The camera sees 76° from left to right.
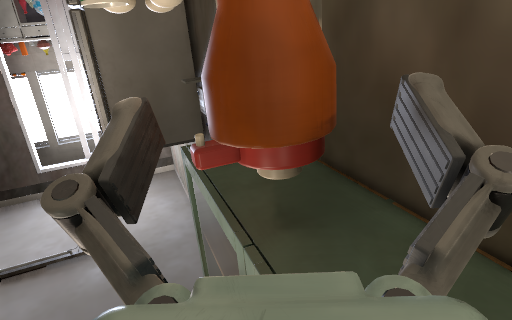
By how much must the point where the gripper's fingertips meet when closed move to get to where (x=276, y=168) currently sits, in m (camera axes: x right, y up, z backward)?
(0.024, -0.033, -0.357)

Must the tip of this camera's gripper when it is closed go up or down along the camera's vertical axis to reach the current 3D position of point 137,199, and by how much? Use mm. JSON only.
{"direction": "down", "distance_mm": 34}

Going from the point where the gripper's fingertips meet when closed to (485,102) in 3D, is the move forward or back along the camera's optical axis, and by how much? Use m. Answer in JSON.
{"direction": "forward", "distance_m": 0.284}

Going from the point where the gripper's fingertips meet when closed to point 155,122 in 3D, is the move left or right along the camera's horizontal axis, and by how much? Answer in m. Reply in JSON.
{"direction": "left", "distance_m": 0.048}

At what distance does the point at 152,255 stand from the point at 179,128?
1541mm

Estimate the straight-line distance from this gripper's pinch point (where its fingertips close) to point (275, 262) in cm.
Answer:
38.5

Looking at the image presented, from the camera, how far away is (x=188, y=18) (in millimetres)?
1923

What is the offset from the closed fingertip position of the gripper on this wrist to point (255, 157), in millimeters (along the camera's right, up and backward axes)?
(-7, -17, -360)

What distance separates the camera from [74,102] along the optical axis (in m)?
4.34

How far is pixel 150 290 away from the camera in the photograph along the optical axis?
72 mm

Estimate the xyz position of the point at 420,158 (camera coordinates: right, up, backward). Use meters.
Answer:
(0.055, 0.001, -0.110)

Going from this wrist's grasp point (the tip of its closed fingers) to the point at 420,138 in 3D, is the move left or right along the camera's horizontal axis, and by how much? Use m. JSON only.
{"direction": "right", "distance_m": 0.048}

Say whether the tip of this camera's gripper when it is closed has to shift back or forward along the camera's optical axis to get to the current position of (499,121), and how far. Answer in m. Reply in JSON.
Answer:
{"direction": "forward", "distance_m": 0.272}

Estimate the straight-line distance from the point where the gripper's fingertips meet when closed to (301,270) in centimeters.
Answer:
37.2

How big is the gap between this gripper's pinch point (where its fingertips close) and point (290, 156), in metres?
0.35

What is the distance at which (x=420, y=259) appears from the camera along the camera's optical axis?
0.07 m

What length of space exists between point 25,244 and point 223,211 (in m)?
3.71

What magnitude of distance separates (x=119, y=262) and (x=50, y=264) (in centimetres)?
363.7

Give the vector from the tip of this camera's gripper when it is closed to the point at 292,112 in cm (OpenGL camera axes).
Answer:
(0.6, -0.4, 2.1)

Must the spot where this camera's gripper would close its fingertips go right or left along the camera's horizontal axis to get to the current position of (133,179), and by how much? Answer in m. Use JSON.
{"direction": "left", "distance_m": 0.050}
